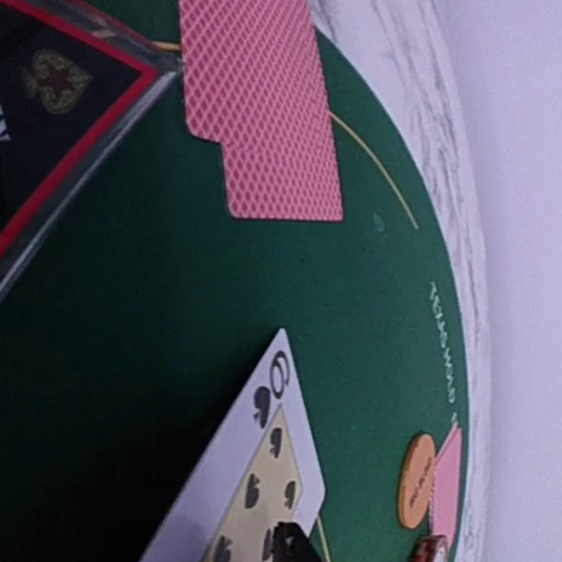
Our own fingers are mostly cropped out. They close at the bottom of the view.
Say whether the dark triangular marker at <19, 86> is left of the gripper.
yes

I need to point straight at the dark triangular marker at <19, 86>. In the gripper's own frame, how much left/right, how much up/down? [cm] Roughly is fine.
To center the dark triangular marker at <19, 86> on the tool axis, the gripper moves 3 cm to the left and 9 cm up.

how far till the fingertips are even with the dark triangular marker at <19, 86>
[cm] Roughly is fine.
The dark triangular marker at <19, 86> is 2 cm ahead.

